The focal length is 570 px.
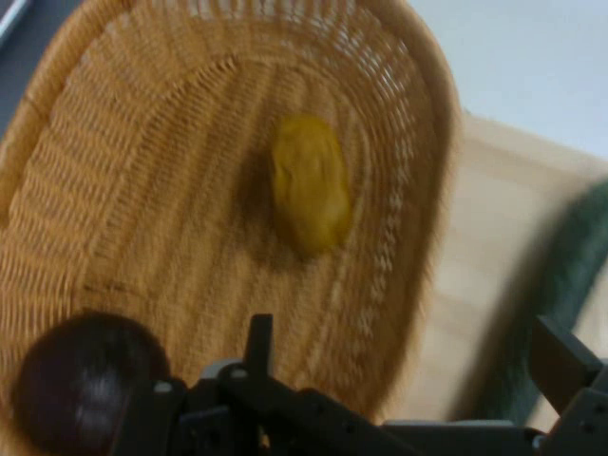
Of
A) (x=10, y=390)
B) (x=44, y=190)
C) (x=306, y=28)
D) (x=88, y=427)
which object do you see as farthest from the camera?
(x=306, y=28)

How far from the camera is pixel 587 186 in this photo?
0.415 meters

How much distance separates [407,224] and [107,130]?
21.6cm

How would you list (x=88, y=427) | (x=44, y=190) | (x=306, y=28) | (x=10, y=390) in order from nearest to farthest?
(x=88, y=427)
(x=10, y=390)
(x=44, y=190)
(x=306, y=28)

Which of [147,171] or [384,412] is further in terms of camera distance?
[147,171]

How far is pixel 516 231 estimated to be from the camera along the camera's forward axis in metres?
0.404

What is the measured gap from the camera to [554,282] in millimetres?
364

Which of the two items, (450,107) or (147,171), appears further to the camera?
(147,171)

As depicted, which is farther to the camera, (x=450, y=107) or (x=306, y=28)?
(x=306, y=28)

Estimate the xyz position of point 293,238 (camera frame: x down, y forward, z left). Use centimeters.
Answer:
(0.8, 37.1, 0.7)

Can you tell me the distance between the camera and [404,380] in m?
0.306

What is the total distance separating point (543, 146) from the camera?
1.392ft

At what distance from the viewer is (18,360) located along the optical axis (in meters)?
0.346

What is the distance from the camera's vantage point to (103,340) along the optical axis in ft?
1.005

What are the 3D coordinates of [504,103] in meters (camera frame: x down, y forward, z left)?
(-0.093, 0.434, -0.150)

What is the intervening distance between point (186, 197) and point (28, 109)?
0.111m

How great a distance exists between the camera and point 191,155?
0.412 meters

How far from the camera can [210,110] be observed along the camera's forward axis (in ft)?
1.386

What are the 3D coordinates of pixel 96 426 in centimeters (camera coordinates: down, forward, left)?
(9.8, 28.4, 10.2)

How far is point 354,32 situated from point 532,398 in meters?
0.267

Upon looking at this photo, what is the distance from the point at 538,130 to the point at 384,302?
0.187 m

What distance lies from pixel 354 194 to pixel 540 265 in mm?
132

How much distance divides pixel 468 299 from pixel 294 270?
11.9cm
